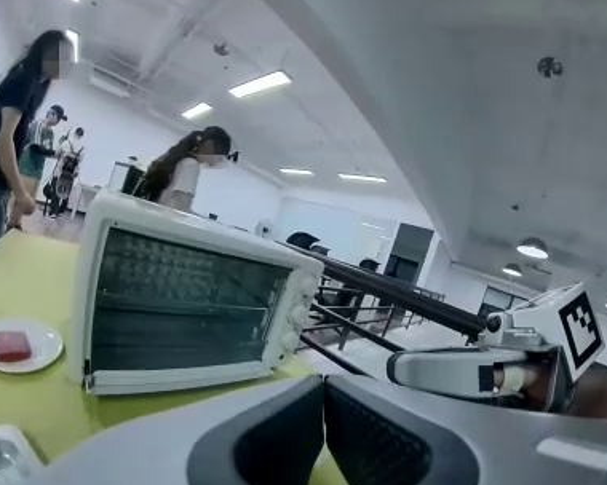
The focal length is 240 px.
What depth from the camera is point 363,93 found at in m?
1.515

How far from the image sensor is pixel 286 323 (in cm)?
48.3

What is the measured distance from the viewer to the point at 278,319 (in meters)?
0.476

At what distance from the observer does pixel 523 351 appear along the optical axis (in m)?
0.141

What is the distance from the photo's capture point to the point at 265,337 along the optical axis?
481mm

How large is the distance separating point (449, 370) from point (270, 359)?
1.344 feet

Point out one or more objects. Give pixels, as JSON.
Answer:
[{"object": "oven", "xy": [189, 310]}]

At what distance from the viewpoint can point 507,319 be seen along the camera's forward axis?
184mm

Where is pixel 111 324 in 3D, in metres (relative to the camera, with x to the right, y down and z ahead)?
(-0.281, 0.113, 0.290)

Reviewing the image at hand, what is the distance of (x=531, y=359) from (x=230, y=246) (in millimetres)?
382

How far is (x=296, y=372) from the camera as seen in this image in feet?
1.751

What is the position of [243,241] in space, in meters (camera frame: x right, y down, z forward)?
(-0.094, -0.002, 0.373)

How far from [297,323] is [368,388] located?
42.4 cm

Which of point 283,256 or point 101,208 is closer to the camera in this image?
point 101,208

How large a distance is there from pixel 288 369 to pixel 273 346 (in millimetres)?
107

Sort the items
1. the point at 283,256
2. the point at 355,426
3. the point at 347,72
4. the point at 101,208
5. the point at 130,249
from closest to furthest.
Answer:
the point at 355,426 < the point at 101,208 < the point at 130,249 < the point at 283,256 < the point at 347,72

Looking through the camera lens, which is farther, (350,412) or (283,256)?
(283,256)

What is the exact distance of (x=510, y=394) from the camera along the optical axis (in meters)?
0.130
